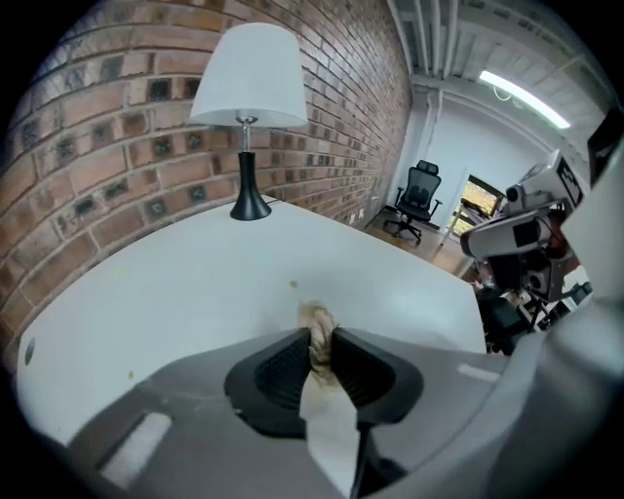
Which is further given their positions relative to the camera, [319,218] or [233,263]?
[319,218]

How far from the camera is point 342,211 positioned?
107.2cm

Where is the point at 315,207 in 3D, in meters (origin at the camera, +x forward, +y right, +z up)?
(0.741, -0.005, 0.252)

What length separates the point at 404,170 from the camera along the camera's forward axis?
7.916ft

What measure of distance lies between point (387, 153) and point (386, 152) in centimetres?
5.1

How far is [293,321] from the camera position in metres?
0.141

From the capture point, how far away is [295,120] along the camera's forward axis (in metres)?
0.205

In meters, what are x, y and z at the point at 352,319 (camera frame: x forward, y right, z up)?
(0.150, 0.039, -0.069)

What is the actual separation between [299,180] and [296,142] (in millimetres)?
147

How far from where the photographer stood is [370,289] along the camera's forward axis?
0.612 ft

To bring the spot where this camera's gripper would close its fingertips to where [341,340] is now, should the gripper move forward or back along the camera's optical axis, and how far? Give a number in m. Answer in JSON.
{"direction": "back", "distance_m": 0.021}

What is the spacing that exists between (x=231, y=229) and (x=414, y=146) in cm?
334.2

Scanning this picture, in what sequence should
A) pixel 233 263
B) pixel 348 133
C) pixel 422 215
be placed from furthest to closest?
pixel 422 215 > pixel 348 133 > pixel 233 263

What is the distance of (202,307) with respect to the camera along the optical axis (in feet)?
0.437

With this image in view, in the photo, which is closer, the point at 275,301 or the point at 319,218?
the point at 275,301

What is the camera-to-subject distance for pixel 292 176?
51.7 cm

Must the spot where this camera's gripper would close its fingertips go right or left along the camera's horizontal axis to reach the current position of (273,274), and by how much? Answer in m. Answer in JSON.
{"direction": "left", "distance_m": 0.064}

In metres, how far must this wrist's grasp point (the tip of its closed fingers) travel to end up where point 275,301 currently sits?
0.071

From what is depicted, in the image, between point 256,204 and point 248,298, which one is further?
point 256,204

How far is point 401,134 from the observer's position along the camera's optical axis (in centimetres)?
173.9

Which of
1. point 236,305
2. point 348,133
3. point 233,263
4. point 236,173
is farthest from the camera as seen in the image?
point 348,133

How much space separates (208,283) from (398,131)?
2546 mm

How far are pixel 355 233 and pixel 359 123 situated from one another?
0.876 meters

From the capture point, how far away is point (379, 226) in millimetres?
2305

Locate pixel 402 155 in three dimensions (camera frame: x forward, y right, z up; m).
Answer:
(2.276, 1.643, 1.929)

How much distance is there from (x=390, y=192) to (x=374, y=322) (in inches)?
129.55

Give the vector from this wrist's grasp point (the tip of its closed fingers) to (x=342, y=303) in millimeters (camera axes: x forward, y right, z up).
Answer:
(55, 22, -2)
